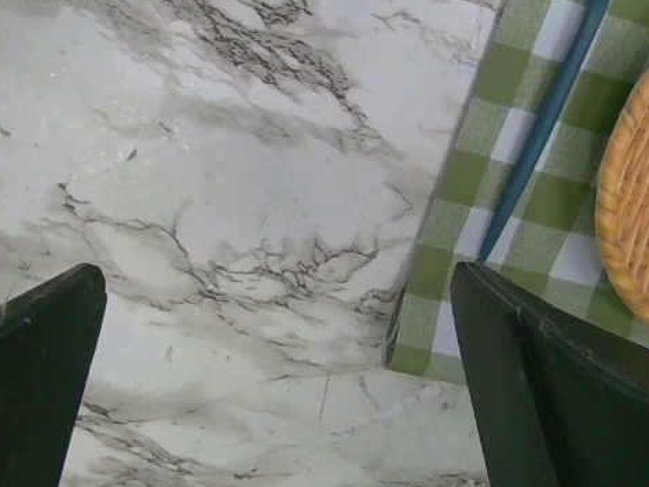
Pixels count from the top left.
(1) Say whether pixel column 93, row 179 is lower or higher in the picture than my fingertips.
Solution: Pixel column 93, row 179 is higher in the picture.
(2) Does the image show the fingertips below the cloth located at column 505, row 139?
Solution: Yes.
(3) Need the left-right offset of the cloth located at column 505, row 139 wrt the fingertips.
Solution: For the cloth located at column 505, row 139: 3.7 inches to the right.
